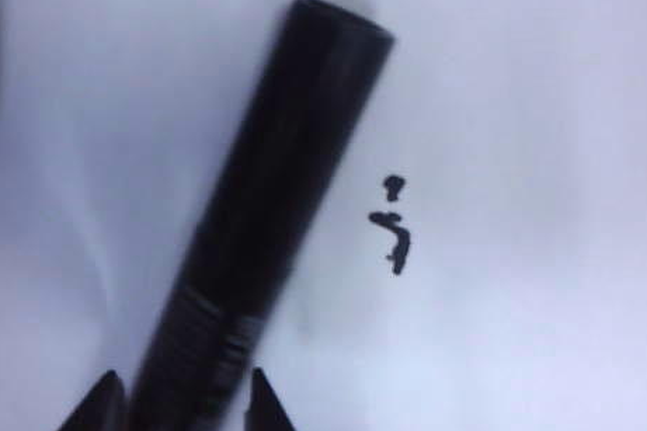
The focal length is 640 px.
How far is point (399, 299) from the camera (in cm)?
10.5
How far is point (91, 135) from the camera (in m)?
0.11
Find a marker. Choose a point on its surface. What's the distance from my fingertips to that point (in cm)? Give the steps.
Where the fingertips would meet: at (189, 378), depth: about 9.6 cm
Marker: at (264, 230), depth: about 9.7 cm
Ahead = object depth - fingertip depth = 9.7 - 9.6 = 0.1 cm
Right of the fingertips: about 1.1 cm
Down from the fingertips: about -2.2 cm
Straight-line distance = sqrt(ahead^2 + right^2 + down^2) = sqrt(0.1^2 + 1.1^2 + (-2.2)^2) = 2.5 cm
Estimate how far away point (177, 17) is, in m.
0.10
